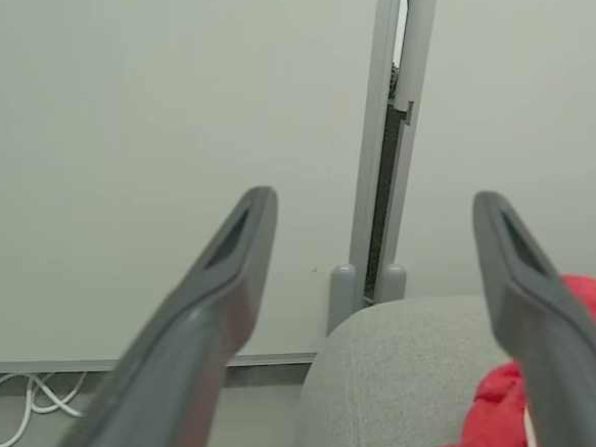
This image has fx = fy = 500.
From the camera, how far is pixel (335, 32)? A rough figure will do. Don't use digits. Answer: Twenty-five inches
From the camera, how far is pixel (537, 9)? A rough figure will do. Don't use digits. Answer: Twenty-four inches
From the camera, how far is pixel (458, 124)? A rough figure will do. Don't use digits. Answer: Twenty-seven inches
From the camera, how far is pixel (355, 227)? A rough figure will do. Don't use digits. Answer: Thirty inches
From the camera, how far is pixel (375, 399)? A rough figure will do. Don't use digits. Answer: Fifteen inches
